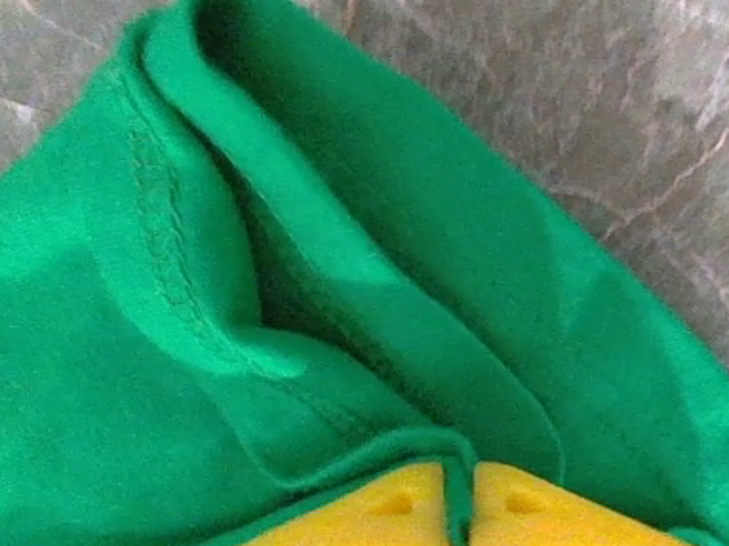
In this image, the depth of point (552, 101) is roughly 4 inches.
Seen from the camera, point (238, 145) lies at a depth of 4 inches.
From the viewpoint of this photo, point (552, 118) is 4 inches away.
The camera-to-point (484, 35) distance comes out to 4 inches.
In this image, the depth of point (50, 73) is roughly 5 inches.
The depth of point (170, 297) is 4 inches.
